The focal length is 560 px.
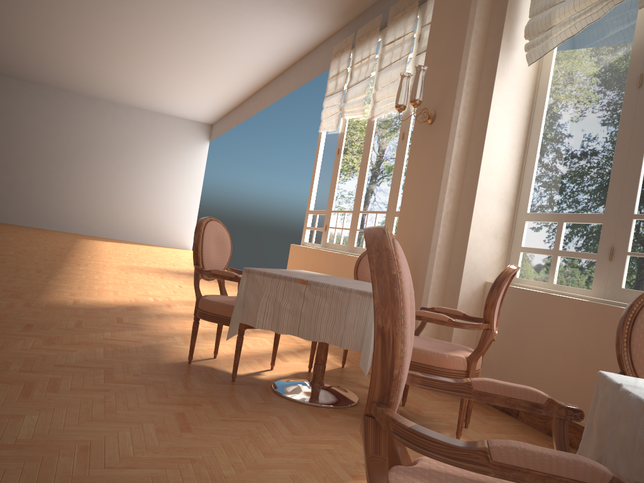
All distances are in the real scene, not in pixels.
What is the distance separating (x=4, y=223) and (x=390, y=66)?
44.1 ft

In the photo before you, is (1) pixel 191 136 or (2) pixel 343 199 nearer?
(2) pixel 343 199

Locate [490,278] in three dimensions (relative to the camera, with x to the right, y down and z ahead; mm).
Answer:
(1188, 211, 3924)

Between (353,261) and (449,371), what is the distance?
3.23 m

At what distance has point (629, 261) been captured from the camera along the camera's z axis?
307 cm

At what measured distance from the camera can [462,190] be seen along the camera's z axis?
157 inches

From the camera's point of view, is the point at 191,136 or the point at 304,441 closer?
the point at 304,441

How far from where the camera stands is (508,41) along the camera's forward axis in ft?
12.6

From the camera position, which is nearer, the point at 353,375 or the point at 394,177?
the point at 353,375

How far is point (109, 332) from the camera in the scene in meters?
4.00

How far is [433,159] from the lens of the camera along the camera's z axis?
4117 mm

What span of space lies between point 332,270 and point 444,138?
2.73 meters

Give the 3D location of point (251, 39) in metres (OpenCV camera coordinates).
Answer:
(-1.16, -3.43, 9.19)

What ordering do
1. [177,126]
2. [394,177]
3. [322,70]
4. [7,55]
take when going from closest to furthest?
[394,177], [322,70], [7,55], [177,126]

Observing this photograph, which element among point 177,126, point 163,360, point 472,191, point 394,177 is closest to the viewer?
point 163,360

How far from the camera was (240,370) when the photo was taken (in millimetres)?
3536

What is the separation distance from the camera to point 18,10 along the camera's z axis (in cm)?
963

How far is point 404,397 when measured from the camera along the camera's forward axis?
10.9 feet

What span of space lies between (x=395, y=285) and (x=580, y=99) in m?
3.19

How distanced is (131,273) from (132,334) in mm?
4225

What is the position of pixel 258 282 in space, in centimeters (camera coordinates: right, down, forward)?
(-35, 19, 302)

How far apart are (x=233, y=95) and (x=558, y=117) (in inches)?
416

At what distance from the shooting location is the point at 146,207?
17.0 meters
